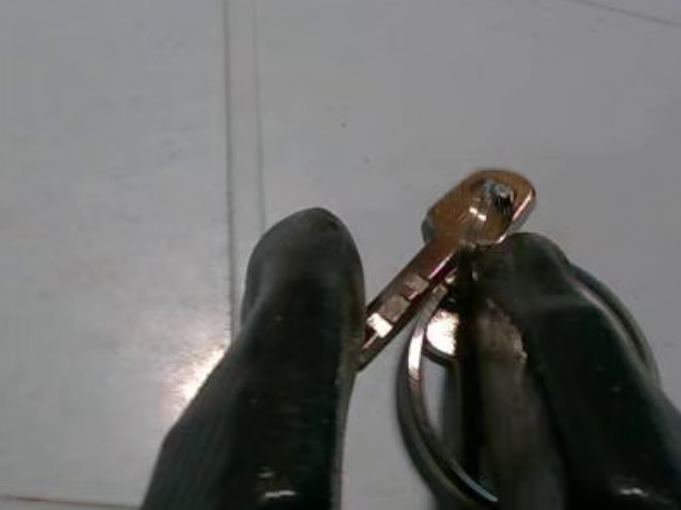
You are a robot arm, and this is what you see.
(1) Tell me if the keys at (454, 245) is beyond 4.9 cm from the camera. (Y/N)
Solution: Y
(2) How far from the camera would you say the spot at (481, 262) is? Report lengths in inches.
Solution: 4.1
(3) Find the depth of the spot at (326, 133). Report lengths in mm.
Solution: 122
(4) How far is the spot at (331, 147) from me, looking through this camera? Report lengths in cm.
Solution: 12.1
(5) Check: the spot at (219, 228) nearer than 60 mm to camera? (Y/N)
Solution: N
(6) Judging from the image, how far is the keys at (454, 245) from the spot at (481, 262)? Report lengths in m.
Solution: 0.012
